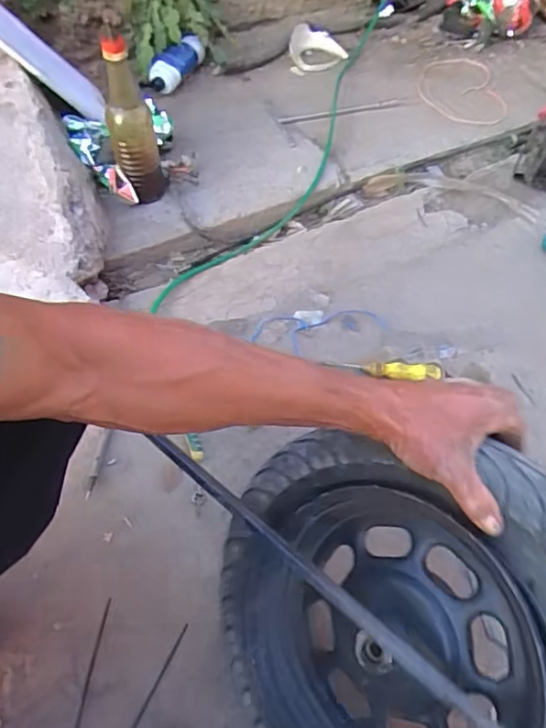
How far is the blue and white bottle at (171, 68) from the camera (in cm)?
123.9
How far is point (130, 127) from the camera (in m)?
0.911
